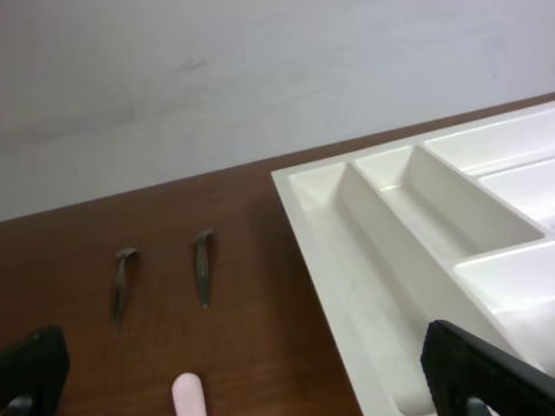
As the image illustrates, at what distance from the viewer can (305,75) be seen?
0.583m

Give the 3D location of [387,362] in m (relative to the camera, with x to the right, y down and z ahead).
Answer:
(0.079, 0.111, 0.277)

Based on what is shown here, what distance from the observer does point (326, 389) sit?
26.2 centimetres

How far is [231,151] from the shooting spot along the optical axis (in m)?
0.623

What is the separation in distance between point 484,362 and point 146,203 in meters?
0.553

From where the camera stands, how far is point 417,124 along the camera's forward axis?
63.6cm

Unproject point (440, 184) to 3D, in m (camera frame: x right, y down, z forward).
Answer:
(0.175, -0.025, 0.419)

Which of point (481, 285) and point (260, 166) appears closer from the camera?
point (481, 285)

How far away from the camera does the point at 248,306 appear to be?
1.124ft

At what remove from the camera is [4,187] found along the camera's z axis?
59.8 cm

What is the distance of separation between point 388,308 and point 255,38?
423 millimetres

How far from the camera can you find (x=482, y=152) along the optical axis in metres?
0.470

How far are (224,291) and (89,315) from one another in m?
0.142

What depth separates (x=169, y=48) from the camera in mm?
540

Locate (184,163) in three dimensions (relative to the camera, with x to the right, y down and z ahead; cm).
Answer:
(-15.6, -7.4, 62.4)

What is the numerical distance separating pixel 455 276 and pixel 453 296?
1.4cm

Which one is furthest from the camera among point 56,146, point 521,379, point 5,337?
point 56,146

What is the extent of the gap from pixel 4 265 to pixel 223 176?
0.336 meters

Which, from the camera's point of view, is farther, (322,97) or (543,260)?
(322,97)

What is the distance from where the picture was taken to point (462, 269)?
0.276 meters

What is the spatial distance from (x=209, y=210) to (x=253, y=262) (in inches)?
5.74

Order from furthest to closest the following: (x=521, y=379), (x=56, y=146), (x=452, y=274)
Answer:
(x=56, y=146)
(x=452, y=274)
(x=521, y=379)

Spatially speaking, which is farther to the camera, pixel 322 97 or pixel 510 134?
pixel 322 97
